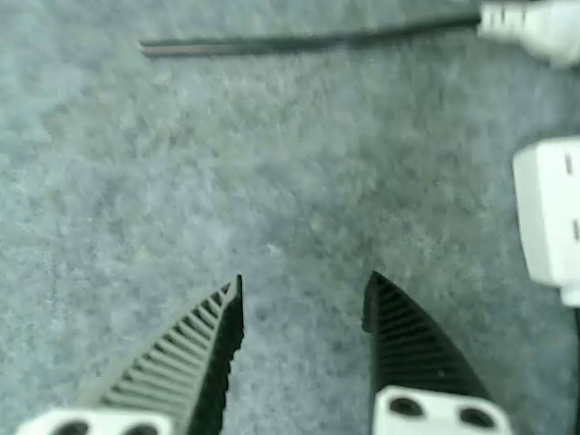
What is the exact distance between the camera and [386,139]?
126mm

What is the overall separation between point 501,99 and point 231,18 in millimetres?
85

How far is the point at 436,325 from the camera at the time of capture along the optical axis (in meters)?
0.10

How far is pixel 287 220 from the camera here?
0.417 feet

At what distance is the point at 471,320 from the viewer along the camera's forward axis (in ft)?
0.42

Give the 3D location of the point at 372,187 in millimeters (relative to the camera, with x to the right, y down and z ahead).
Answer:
(28, -8, 127)

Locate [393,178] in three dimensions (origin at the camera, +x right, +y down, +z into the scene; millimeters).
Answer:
(35, -11, 127)

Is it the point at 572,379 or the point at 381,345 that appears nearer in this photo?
the point at 381,345

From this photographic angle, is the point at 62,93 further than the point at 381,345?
Yes

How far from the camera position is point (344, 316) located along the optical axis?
12.9 centimetres

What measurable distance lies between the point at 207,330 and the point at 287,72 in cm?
7.7

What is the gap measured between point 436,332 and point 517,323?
0.05m

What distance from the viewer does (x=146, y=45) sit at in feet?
0.41

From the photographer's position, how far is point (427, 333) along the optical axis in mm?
92

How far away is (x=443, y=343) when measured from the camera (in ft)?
0.29

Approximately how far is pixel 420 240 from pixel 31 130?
127 mm

